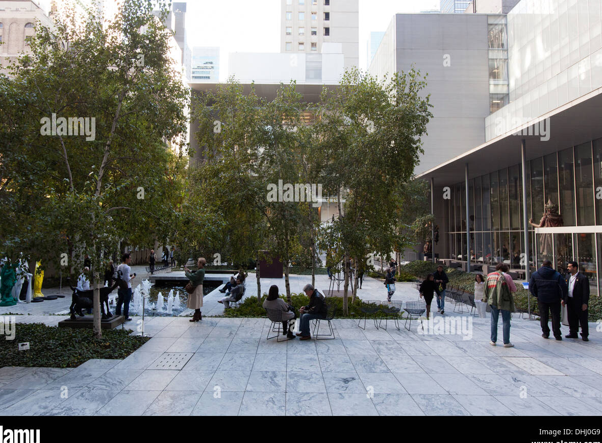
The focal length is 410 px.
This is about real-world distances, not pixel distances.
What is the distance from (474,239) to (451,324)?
22624mm

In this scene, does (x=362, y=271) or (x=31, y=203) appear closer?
(x=31, y=203)

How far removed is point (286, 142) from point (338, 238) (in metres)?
3.62

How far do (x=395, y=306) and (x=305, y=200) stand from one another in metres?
4.59

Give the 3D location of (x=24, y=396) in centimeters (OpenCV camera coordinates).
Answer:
(-424, 267, 621)

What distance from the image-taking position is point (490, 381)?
7.26 metres

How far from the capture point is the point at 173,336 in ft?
33.8

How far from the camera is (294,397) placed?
6383 mm

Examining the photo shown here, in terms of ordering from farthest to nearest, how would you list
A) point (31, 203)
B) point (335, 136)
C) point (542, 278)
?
point (335, 136) > point (542, 278) > point (31, 203)

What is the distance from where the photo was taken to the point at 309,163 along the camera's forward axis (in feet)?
49.0

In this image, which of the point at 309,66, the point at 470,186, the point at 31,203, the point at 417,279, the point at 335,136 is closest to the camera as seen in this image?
the point at 31,203

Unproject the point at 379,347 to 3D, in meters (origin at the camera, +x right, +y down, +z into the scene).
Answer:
(1.82, 2.91, 9.52)

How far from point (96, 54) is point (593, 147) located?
20963mm

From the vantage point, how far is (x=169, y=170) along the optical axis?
11.5 meters

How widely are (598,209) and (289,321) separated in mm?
16874

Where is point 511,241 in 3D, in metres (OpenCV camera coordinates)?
(13.71, 1.28, 26.88)

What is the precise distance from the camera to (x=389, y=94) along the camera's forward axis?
14978 mm

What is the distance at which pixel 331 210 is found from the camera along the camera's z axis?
2339 inches

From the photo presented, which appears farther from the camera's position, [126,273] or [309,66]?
[309,66]

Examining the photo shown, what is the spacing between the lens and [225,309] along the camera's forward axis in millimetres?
14506

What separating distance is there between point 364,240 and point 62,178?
854 cm

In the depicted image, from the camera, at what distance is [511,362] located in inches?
333

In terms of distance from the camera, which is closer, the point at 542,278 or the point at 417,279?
the point at 542,278
